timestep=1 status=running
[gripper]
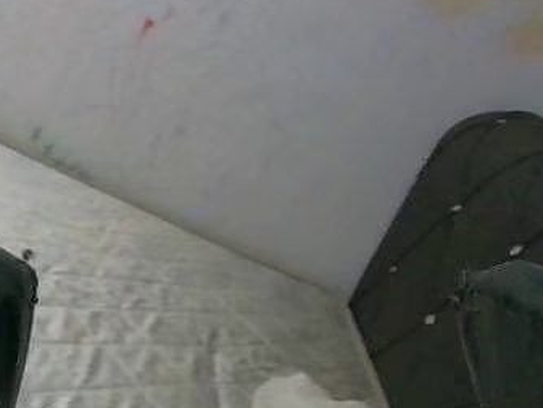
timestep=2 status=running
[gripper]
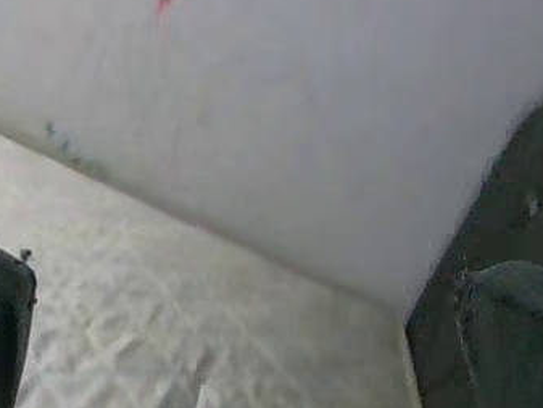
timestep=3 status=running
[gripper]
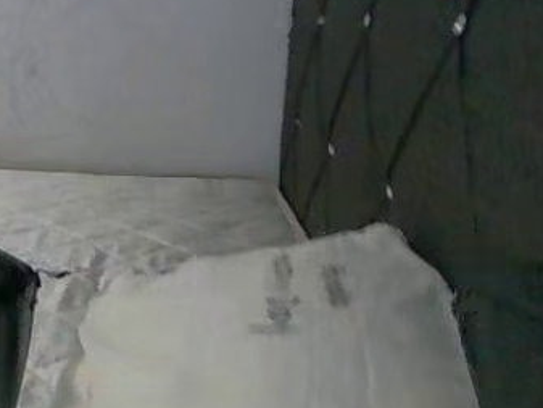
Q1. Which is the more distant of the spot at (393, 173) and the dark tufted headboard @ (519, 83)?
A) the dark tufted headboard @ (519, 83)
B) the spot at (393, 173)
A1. B

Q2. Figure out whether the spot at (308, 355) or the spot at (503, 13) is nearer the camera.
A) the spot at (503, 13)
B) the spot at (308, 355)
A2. B

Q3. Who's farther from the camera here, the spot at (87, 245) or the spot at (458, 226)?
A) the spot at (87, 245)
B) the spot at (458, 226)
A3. A

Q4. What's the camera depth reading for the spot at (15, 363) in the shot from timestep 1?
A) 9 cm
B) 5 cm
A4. A

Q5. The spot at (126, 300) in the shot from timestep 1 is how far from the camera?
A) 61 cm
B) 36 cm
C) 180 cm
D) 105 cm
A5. D

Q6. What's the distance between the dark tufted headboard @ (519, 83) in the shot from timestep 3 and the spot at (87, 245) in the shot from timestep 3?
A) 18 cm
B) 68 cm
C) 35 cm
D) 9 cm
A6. B

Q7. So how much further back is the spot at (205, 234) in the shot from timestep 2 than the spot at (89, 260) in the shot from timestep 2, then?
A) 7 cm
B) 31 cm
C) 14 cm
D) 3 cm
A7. B

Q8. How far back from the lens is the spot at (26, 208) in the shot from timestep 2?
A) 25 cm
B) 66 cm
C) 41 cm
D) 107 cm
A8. D

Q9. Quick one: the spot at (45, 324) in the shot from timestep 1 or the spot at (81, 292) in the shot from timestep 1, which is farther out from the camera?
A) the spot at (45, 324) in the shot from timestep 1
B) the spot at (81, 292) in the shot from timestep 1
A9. B

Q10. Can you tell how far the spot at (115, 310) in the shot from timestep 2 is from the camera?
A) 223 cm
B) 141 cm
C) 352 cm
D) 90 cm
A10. D

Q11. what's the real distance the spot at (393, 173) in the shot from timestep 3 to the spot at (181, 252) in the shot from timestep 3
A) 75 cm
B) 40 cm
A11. B

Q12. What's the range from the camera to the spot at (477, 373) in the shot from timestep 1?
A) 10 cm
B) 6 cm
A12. A

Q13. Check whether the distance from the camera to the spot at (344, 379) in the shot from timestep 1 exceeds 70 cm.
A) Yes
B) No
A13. A

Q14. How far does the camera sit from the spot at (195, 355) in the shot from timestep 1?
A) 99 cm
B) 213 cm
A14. A

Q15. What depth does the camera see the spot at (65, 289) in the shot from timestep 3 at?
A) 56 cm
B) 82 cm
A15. B

